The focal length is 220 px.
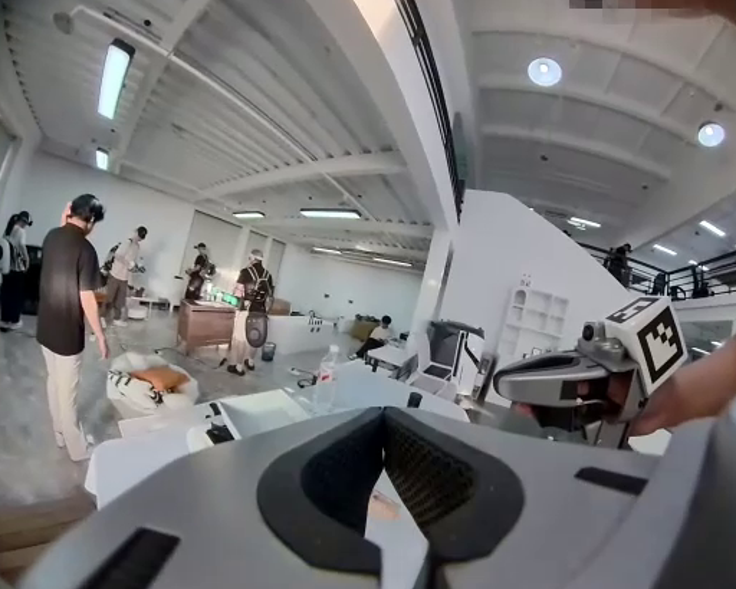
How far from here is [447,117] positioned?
2.35m

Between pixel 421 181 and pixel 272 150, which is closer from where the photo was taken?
pixel 421 181

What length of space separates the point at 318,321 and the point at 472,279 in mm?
3238

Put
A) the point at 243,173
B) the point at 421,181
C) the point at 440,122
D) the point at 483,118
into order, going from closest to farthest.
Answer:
the point at 421,181 → the point at 440,122 → the point at 243,173 → the point at 483,118

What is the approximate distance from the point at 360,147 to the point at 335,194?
1402 millimetres

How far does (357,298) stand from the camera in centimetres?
604.3

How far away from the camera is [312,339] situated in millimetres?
4569

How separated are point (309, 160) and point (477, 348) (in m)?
2.96

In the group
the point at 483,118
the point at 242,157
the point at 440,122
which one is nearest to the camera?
the point at 440,122

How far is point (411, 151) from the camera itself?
1.56 m

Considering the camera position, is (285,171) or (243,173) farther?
(243,173)

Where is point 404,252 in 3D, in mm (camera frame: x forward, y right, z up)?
(5346, 913, 1073)

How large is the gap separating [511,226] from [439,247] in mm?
1712

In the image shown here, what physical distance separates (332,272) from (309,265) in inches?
30.09

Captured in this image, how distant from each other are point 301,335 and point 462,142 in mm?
5537

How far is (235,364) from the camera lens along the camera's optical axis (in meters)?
2.76

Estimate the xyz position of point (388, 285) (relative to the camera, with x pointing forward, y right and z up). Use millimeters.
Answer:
(5893, 567, 259)

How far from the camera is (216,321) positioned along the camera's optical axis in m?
3.03

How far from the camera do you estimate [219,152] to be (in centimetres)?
249.6

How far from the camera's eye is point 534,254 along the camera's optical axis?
3.22 metres

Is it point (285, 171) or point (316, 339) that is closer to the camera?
point (285, 171)

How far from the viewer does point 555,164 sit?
4247 mm

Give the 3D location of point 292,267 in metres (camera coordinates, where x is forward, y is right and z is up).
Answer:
(6.445, -2.295, 0.815)
